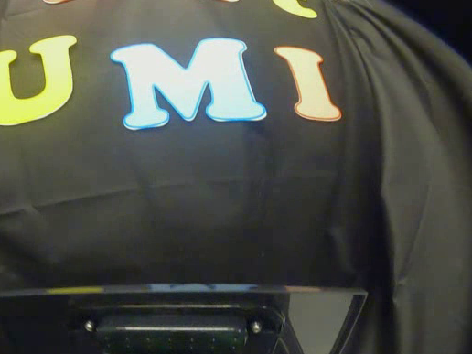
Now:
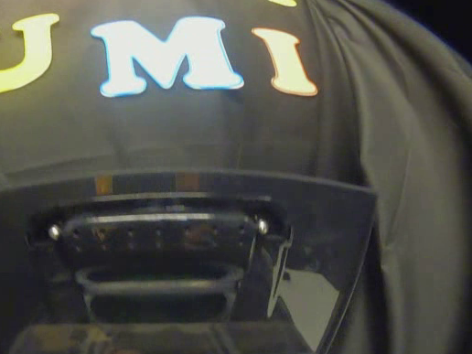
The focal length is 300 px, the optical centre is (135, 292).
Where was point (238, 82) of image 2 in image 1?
[260, 113]
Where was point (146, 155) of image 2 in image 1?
[171, 190]
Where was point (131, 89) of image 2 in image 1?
[154, 121]
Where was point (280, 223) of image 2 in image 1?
[272, 323]
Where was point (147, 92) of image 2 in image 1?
[170, 125]
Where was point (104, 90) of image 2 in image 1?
[128, 122]
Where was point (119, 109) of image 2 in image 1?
[143, 142]
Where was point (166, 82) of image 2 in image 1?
[189, 114]
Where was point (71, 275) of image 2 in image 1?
[102, 352]
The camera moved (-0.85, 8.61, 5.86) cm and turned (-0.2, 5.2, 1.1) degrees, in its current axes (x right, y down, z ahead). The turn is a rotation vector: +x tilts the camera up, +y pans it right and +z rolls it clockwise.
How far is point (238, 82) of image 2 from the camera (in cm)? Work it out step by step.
Same point in image 1: (260, 113)
Lens distortion: too large to triangulate
Depth by eye: about 56.8 cm
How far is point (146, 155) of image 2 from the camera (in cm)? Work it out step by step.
Same point in image 1: (171, 190)
Lens distortion: too large to triangulate
Depth by eye: about 69.1 cm
